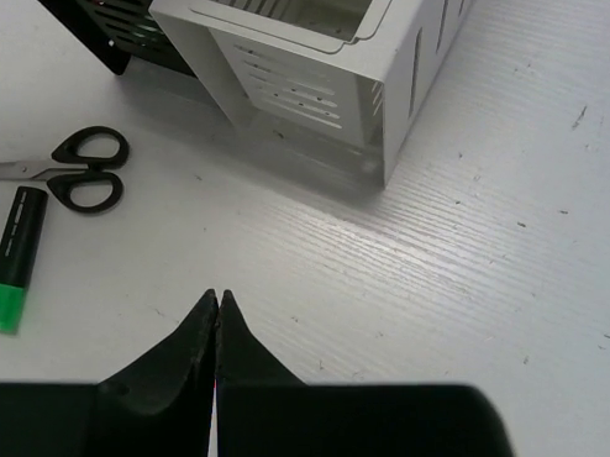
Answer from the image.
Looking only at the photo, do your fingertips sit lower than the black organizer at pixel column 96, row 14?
Yes.
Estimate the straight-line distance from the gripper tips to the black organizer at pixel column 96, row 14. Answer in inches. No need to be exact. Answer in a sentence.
The separation between the fingertips and the black organizer measures 9 inches.
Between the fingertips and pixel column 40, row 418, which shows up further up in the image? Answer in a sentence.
In the image, the fingertips appear further up.
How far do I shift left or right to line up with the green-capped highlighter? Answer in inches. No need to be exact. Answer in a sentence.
The lateral shift required before the jaws line up with the green-capped highlighter is 6 inches left.
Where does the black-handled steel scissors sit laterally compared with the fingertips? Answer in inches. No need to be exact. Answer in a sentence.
For the fingers to line up with the black-handled steel scissors, the hand should shift 5 inches left.
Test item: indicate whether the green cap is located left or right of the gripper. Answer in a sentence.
To reach the green cap, the hand has to go left.
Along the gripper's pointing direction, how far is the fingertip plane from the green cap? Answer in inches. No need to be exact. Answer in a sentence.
The green cap lies ahead of the gripper tips, along the gripper axis, by 4 inches.
